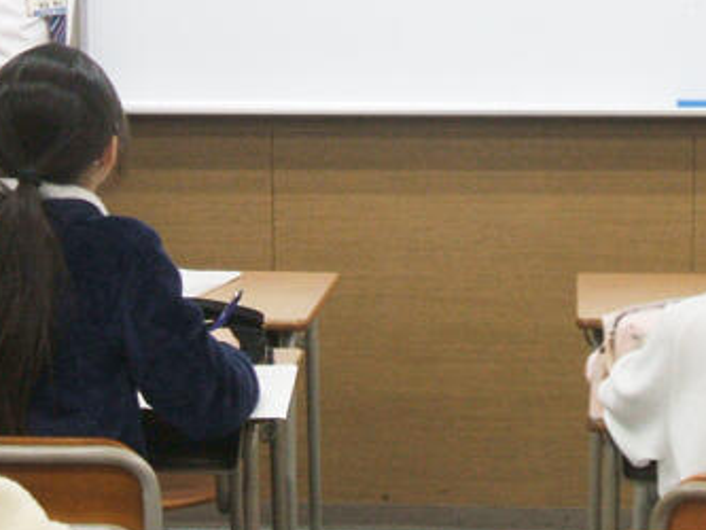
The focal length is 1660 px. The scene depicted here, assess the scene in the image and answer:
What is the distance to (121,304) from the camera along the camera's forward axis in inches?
87.7

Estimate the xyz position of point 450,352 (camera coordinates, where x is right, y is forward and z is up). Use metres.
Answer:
(0.23, 3.98, -0.21)

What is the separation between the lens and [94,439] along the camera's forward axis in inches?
79.6

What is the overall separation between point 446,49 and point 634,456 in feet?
5.57

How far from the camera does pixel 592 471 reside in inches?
111

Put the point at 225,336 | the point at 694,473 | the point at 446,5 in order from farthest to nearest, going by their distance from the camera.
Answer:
1. the point at 446,5
2. the point at 225,336
3. the point at 694,473

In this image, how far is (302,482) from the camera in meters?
4.06

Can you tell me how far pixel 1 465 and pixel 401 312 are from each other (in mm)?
2024

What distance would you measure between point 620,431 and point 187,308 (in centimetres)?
62

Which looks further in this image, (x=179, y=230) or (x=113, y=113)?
(x=179, y=230)

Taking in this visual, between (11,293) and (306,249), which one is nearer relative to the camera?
(11,293)

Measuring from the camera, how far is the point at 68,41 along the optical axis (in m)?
3.77

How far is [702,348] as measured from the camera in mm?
2133

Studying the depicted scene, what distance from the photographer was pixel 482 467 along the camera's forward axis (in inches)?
159

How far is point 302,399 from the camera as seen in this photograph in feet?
13.3

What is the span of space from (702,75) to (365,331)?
3.26ft

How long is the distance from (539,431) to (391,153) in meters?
0.76

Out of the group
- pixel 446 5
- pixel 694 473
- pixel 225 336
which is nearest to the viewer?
pixel 694 473

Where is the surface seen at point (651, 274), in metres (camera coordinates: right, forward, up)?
(0.64, 3.54, -0.02)

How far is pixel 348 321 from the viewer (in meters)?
3.99

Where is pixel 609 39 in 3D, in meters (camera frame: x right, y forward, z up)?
(0.58, 3.74, 0.51)

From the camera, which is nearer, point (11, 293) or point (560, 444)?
point (11, 293)

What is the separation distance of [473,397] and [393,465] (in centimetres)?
26
